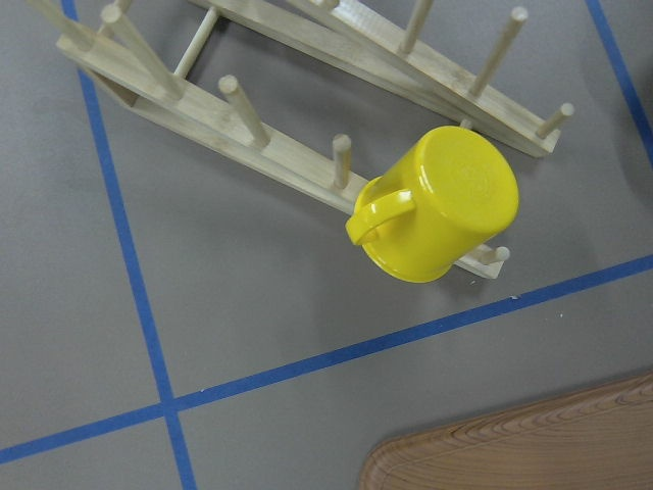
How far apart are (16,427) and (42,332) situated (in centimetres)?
7.1

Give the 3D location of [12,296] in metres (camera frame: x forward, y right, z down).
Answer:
(0.359, -0.239, 0.038)

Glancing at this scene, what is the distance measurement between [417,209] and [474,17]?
0.22 metres

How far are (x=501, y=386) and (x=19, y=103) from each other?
429 mm

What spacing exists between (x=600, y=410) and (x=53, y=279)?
40.7 centimetres

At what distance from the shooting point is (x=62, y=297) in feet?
1.17

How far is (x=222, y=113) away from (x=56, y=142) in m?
0.17

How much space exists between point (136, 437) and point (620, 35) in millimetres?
478

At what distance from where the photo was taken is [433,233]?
0.25 metres

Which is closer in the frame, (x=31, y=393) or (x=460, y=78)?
(x=460, y=78)

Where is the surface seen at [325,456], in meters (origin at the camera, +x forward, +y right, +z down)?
(0.339, 0.000, 0.150)

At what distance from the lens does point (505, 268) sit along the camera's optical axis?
1.148ft

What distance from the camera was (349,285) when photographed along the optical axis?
35.2 centimetres

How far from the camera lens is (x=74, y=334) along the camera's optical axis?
35.4cm

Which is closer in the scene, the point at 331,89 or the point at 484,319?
the point at 484,319

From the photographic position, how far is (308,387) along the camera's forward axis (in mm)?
345

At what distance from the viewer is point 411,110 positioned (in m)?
0.36

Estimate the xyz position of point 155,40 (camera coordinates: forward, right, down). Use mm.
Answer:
(375, -136, -164)

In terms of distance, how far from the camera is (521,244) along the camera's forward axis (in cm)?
35.2

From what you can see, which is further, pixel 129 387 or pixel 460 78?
pixel 129 387

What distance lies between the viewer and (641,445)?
320 mm
